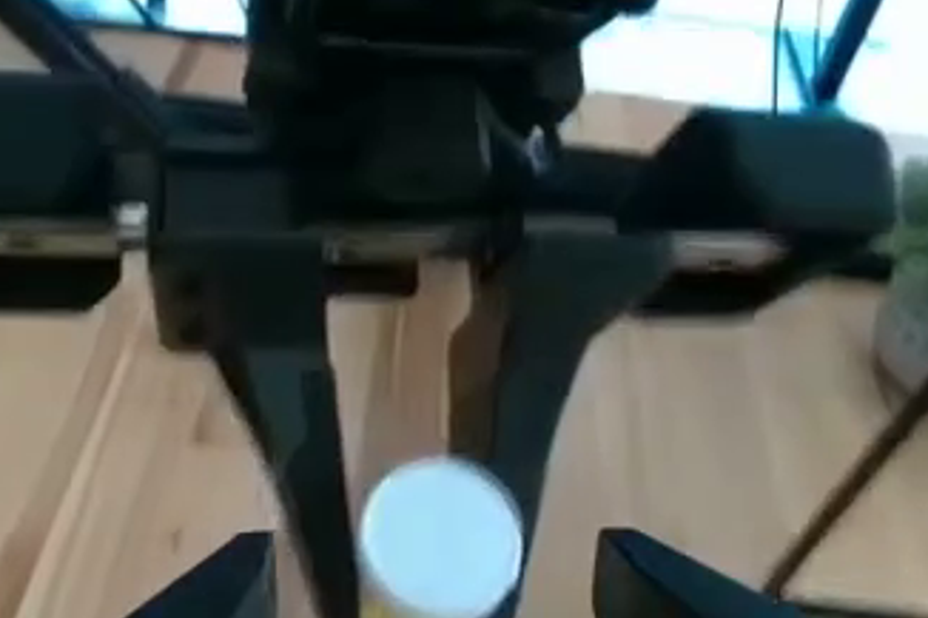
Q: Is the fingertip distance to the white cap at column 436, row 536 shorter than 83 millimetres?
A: yes
